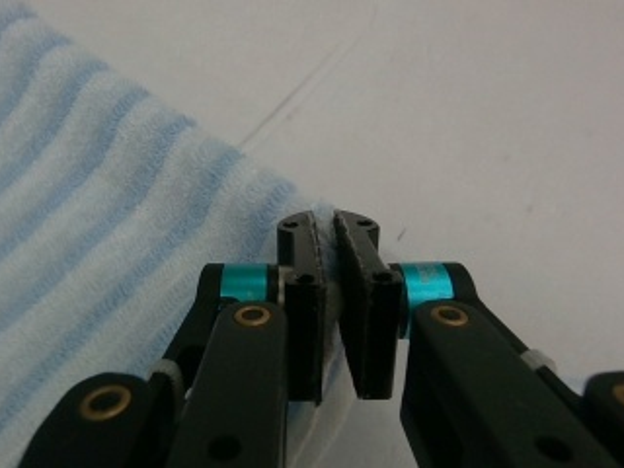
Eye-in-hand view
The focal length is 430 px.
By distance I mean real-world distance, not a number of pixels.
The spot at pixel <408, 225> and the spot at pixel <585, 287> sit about 5.0cm from each other.
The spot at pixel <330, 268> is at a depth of 9.7cm.
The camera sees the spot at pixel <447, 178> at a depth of 13.5cm.
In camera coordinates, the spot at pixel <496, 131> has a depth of 14.3cm.
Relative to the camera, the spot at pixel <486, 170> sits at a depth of 13.7cm.
